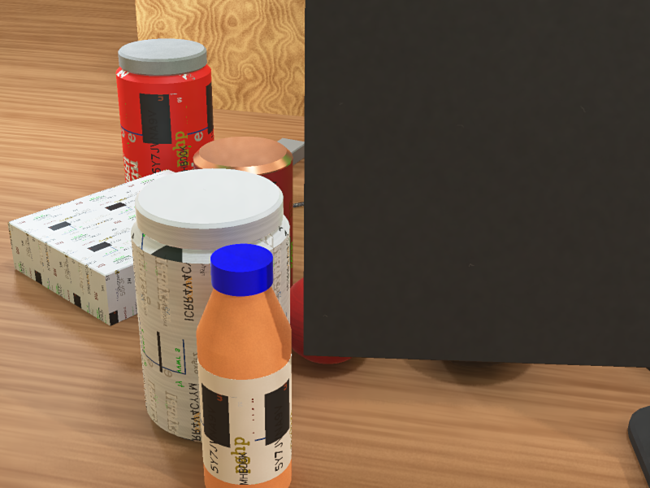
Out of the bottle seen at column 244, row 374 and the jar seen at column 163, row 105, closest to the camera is the bottle.
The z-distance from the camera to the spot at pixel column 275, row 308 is 442 millimeters.
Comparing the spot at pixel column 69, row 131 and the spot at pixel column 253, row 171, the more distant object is the spot at pixel column 69, row 131.
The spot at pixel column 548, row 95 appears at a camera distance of 375 millimeters.
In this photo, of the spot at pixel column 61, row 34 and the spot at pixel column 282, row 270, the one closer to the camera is the spot at pixel column 282, row 270.
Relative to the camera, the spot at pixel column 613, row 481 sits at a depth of 496 millimeters.
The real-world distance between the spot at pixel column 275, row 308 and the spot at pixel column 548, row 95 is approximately 163 millimeters.
